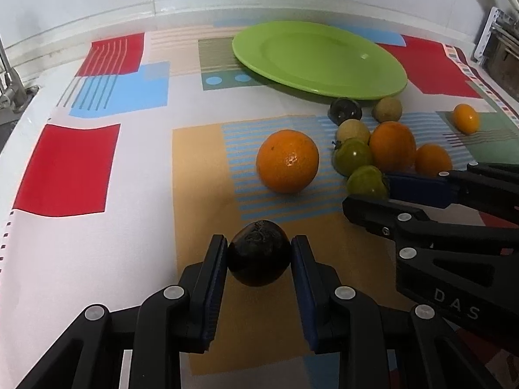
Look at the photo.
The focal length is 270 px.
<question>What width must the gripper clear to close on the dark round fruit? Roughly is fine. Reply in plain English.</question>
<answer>1 in wide.</answer>
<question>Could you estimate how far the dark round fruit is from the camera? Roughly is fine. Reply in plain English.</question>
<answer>Somewhere near 4 in.</answer>
